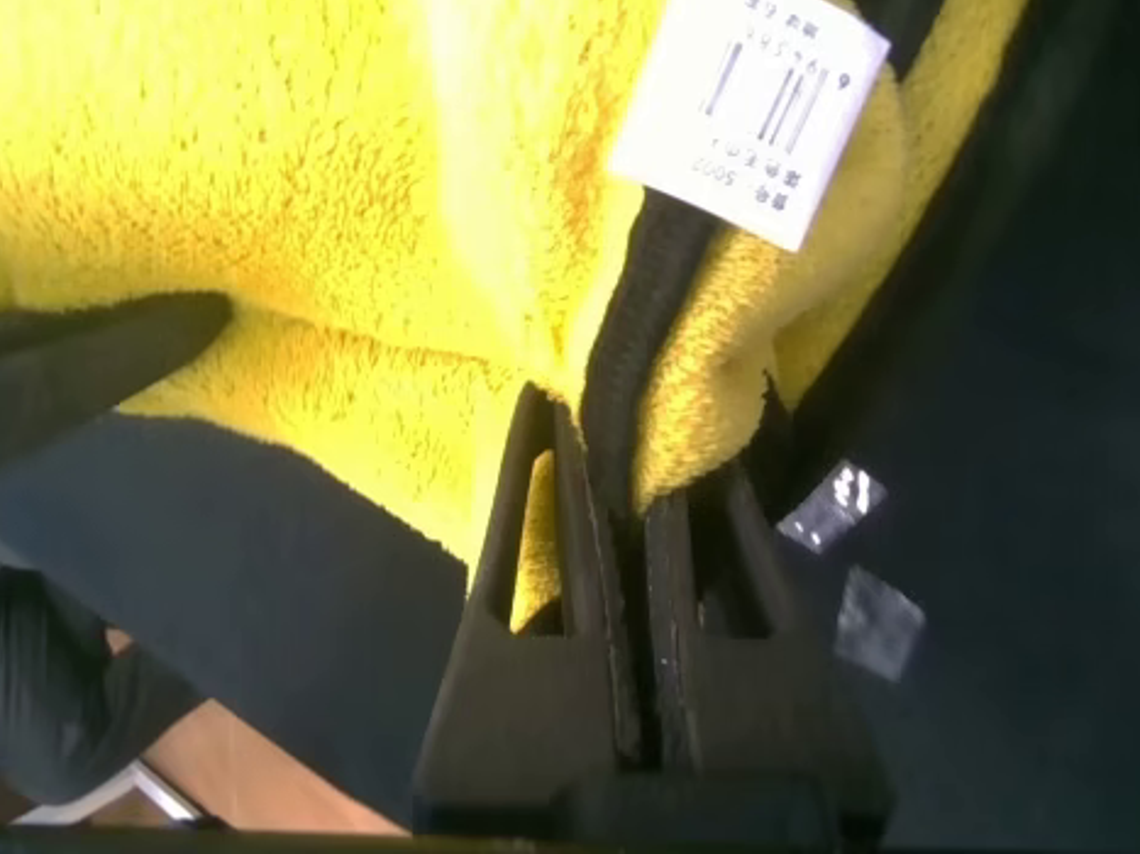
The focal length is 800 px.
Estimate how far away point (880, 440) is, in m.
0.203
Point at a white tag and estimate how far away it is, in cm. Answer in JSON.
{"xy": [750, 103], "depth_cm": 7.9}
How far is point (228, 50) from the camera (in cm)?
10.2
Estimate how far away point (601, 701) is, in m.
0.067
